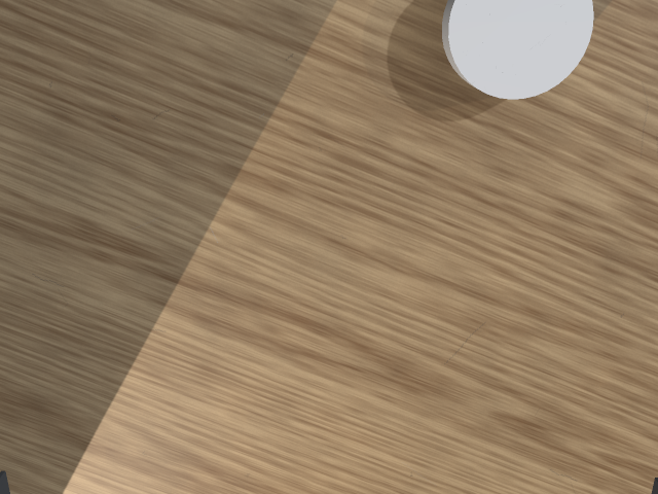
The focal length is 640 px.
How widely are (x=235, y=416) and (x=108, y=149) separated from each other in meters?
0.165

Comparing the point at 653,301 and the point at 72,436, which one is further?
the point at 72,436

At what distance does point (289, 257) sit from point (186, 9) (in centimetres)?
12.9

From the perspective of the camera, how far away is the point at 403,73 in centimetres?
29.8

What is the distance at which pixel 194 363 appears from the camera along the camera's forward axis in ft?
1.167

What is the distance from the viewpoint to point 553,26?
0.269m

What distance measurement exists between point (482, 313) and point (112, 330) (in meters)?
0.202

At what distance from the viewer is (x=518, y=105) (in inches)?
11.87

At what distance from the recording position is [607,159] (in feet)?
1.014

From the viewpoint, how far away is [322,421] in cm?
36.6

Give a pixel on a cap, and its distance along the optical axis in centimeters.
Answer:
(516, 43), 27.2 centimeters

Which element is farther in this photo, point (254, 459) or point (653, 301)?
point (254, 459)

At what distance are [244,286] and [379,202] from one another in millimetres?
85

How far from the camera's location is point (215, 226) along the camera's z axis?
0.327m

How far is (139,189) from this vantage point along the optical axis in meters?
0.322

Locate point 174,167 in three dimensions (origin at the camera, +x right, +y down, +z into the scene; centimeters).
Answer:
(-7.7, -4.0, 31.7)

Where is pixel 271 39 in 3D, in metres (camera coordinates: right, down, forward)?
(-0.027, -0.096, 0.295)
